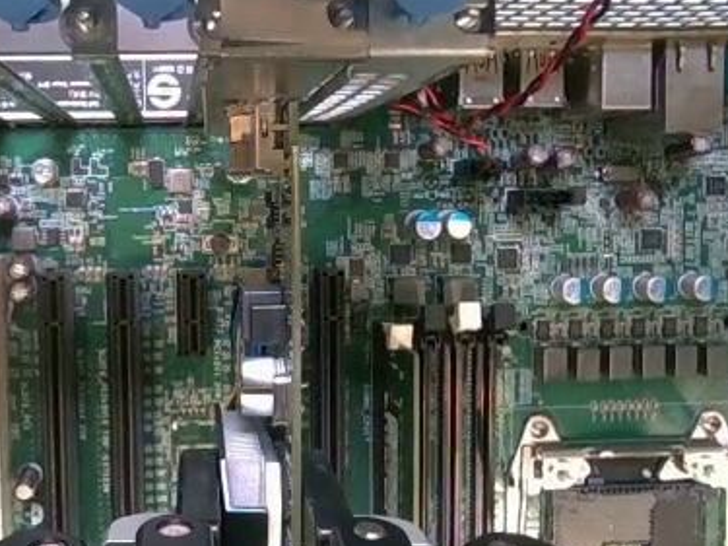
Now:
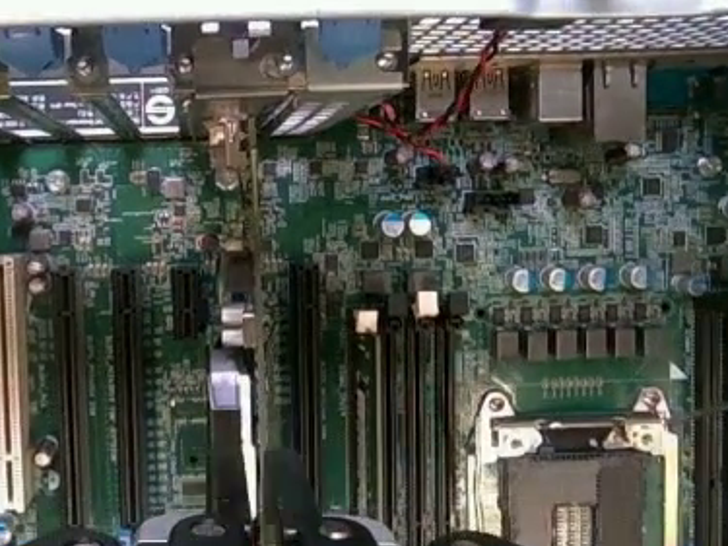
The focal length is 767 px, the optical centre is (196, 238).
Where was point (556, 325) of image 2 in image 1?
[608, 341]
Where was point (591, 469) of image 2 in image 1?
[644, 503]
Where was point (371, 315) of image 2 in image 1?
[406, 329]
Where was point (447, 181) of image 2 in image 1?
[491, 177]
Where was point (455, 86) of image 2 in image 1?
[502, 68]
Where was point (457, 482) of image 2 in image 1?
[495, 517]
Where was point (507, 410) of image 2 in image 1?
[552, 436]
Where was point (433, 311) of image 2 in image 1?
[475, 325]
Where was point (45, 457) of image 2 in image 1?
[28, 489]
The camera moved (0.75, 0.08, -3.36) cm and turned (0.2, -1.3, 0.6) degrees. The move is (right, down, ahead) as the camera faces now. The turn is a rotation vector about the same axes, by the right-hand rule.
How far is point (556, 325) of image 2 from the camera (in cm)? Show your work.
Same point in image 1: (608, 341)
Lens distortion: small
With the camera's turn undone = (608, 341) rotated by (-0.2, 1.3, -0.6) degrees = (632, 341)
Disparity in x = 632 - 556 = 76 px
Pixels from centre = 632 - 196 = 436 px
Depth = (focal length × move right - pixels from centre × move ahead) / disparity = (767 × 0.75 - 436 × (-3.36)) / 76 = (575.25 - (-1464.96)) / 76 = 2040.21 / 76 = 26.8 cm
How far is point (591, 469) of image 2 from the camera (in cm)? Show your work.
Same point in image 1: (644, 503)
Lens distortion: small
With the camera's turn undone = (644, 503) rotated by (-0.2, 1.3, -0.6) degrees = (671, 505)
Disparity in x = 671 - 591 = 80 px
Pixels from centre = 671 - 196 = 475 px
Depth = (focal length × move right - pixels from centre × move ahead) / disparity = (767 × 0.75 - 475 × (-3.36)) / 80 = (575.25 - (-1596)) / 80 = 2171.25 / 80 = 27.1 cm
